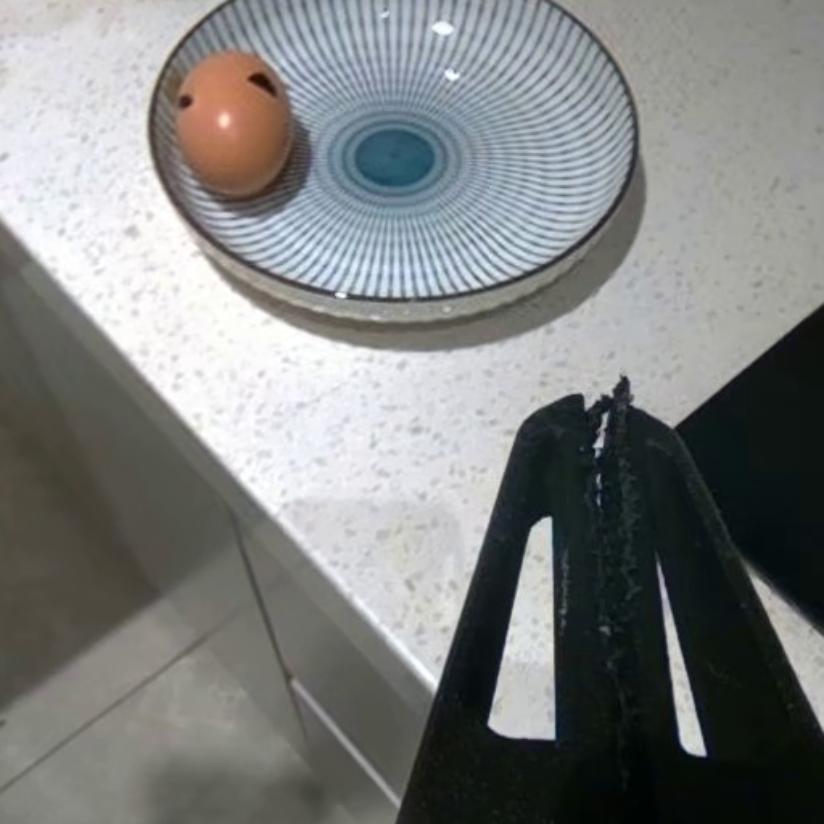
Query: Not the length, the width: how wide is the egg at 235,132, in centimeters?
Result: approximately 4.0 centimeters
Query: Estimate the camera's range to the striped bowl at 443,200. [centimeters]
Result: approximately 39.6 centimeters
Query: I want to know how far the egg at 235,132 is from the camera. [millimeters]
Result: approximately 362 millimeters
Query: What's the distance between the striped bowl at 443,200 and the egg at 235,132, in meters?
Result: approximately 0.080 meters
